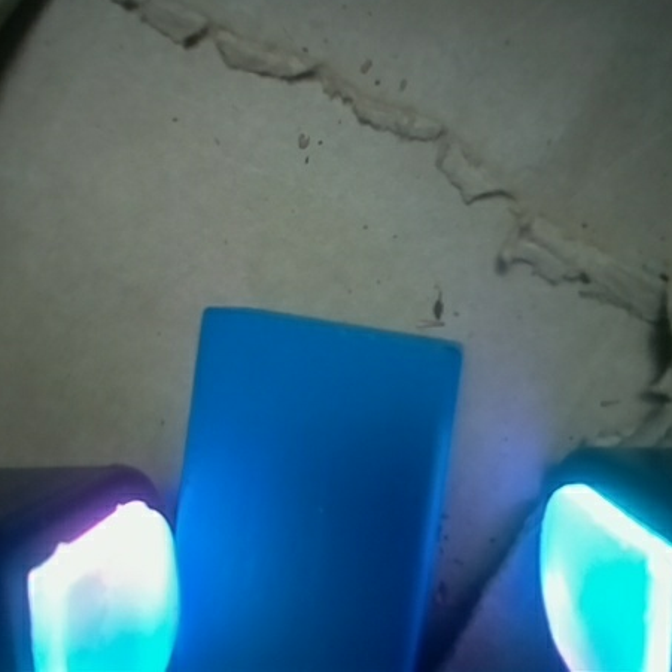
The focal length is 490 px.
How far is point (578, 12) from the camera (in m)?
0.064
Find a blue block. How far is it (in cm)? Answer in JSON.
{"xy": [321, 432], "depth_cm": 6.5}
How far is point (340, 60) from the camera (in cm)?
6.8
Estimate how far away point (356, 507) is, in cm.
6.4
